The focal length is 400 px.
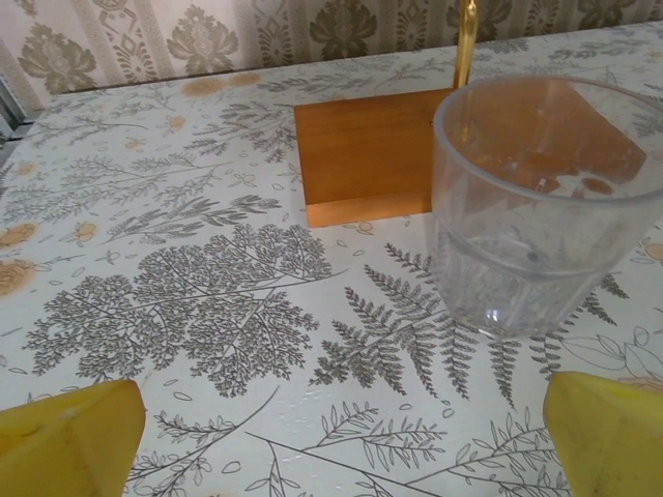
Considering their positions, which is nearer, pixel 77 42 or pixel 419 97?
pixel 419 97

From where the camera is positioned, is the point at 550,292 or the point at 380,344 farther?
the point at 380,344

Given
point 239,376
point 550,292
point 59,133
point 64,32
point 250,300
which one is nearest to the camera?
point 550,292

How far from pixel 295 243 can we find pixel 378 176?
0.209 feet

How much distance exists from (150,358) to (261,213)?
106mm

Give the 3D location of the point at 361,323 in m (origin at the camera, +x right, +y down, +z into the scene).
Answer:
(0.012, 0.036, 0.193)

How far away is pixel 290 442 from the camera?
0.16 meters

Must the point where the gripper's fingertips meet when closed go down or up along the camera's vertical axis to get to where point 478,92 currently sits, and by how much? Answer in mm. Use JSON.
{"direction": "up", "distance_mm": 98}

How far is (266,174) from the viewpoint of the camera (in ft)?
0.92

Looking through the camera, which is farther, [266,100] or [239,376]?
[266,100]

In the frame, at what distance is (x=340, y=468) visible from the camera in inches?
5.94

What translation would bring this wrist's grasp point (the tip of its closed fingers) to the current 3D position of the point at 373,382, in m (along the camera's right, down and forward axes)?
(0.015, 0.023, 0.079)

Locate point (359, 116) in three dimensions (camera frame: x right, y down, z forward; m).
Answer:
(0.018, -0.095, 0.289)

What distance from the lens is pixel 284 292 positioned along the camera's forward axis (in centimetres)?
20.9

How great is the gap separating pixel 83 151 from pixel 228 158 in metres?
0.12

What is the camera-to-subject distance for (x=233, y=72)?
0.40 m

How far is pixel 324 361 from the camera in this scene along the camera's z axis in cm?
18.1

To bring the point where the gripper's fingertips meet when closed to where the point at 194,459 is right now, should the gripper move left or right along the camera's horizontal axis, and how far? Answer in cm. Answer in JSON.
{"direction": "left", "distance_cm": 5.7}

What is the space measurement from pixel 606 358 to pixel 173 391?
0.622ft

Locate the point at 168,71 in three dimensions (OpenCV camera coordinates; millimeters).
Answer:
(-170, -180, 408)

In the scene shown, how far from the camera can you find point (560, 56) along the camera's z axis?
0.38 m

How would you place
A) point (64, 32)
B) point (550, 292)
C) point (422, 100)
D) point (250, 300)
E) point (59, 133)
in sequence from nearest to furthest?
point (550, 292)
point (250, 300)
point (422, 100)
point (59, 133)
point (64, 32)

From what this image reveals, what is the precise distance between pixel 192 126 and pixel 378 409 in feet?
0.90

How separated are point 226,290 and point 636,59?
1.369 ft

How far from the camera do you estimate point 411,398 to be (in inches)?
6.59

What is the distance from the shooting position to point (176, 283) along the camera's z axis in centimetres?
21.8

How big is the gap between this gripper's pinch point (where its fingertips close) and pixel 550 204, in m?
0.08
